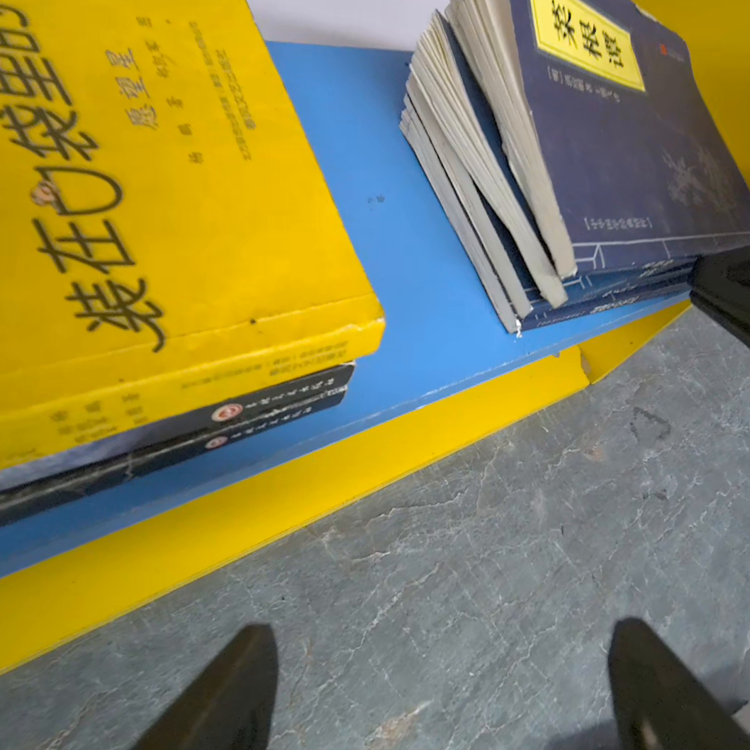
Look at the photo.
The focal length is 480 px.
Question: Is a left pan the correct fix for the book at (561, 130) being off-centre?
Answer: No

Question: Moving sideways, through which edge could the book leave the frame only after the longer trip: left or right?
Answer: Left

